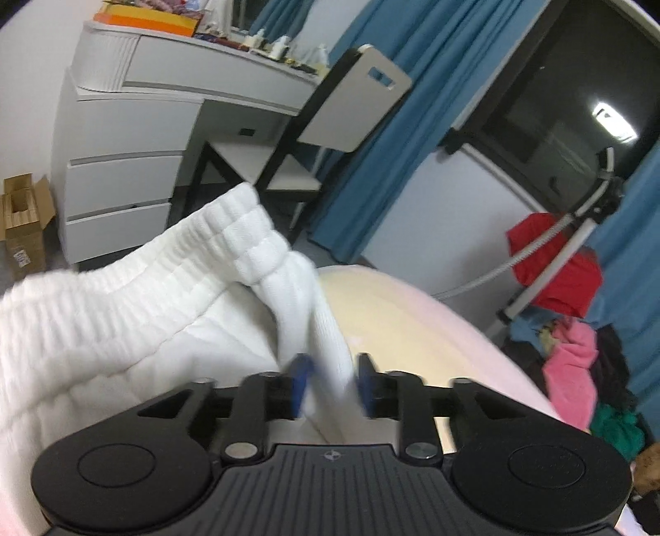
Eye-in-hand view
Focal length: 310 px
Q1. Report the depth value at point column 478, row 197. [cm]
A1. 128.3cm

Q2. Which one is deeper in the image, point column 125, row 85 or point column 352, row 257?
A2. Point column 352, row 257

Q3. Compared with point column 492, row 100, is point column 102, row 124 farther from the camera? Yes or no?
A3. No

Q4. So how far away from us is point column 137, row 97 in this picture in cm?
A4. 53.4cm

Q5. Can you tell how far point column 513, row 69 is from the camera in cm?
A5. 104.3cm

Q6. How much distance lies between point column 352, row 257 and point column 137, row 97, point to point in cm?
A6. 131.2cm

